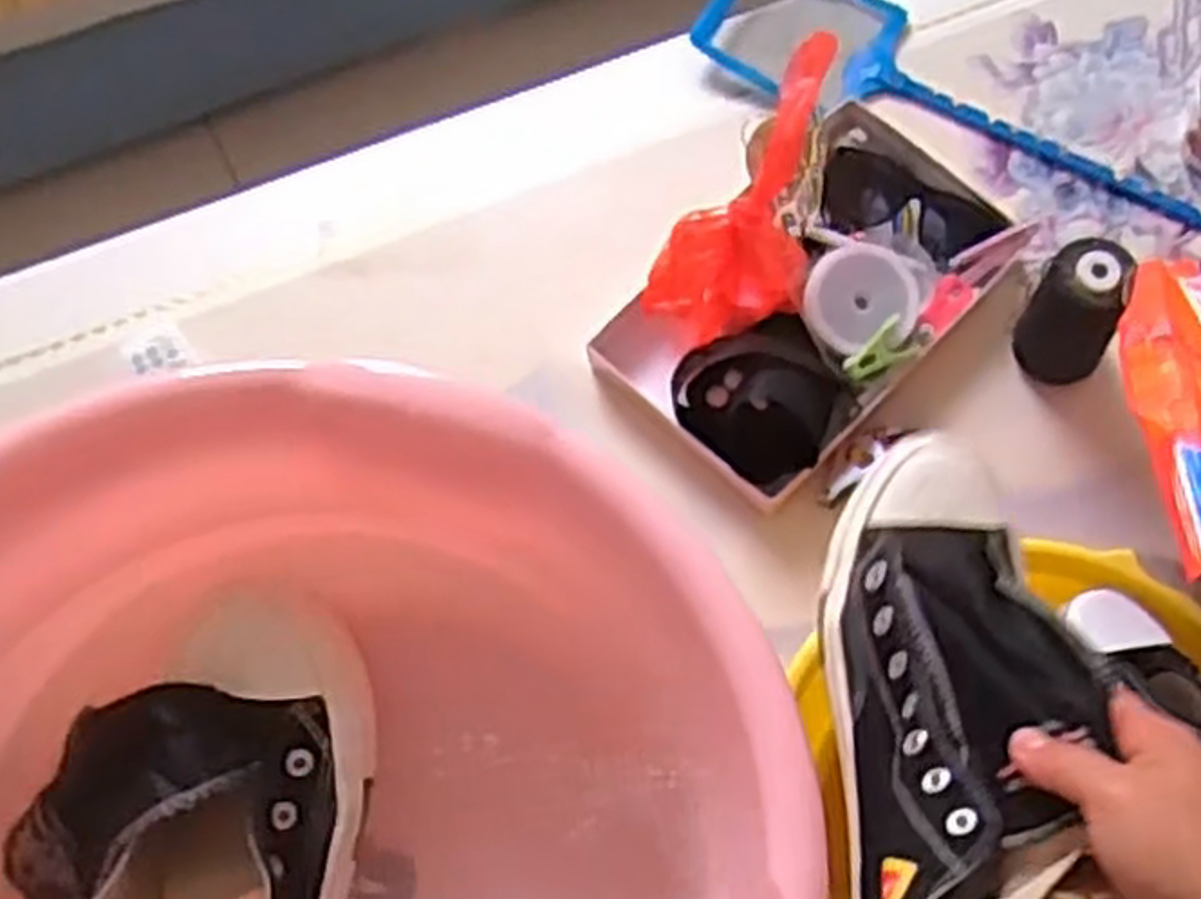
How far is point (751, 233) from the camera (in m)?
0.845
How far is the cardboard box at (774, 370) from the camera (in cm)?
91.9
